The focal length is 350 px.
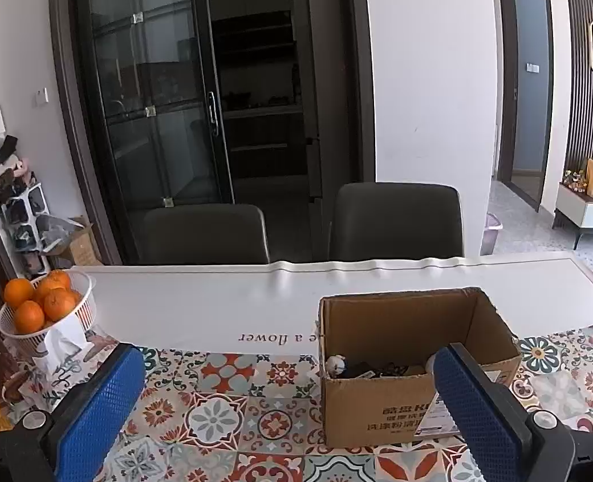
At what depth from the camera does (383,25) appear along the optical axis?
1253 millimetres

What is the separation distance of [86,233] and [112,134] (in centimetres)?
58.1

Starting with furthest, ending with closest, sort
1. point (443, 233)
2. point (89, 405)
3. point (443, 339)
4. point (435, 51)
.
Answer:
point (435, 51) → point (443, 233) → point (443, 339) → point (89, 405)

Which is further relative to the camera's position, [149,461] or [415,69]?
[415,69]

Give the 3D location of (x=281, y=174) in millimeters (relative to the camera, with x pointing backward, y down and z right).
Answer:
(-3614, -695, -150)

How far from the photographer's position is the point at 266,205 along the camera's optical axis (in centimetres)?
311.0

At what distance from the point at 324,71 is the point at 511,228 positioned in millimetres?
1964

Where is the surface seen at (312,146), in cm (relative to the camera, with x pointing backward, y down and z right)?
(-179.8, -49.4, 8.6)

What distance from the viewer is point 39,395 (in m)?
0.428

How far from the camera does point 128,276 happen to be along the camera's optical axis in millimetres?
842

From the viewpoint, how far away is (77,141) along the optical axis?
1.581 m

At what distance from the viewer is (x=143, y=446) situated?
1.367 feet

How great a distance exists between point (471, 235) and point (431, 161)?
477 millimetres

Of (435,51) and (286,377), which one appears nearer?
(286,377)

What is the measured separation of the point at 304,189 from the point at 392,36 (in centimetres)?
215.3

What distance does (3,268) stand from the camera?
63.98 inches

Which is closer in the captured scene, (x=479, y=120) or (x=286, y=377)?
(x=286, y=377)

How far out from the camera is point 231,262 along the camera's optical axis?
89.8 cm

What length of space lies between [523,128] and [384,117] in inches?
107.75

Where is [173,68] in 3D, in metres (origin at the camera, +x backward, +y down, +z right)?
(-1.504, -0.854, -0.603)

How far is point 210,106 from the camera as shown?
1.564 meters

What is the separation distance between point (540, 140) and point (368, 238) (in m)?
3.458

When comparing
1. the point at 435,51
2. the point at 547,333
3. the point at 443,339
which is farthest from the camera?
the point at 435,51
